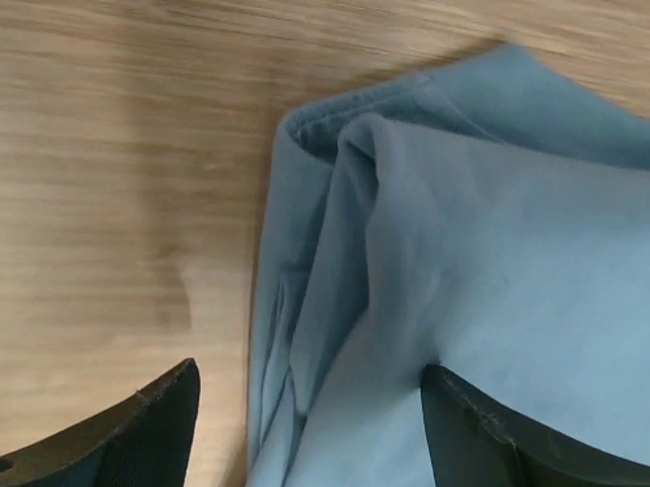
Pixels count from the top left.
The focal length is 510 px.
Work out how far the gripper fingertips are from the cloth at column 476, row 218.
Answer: Right now, the cloth at column 476, row 218 is 6.4 cm from the gripper tips.
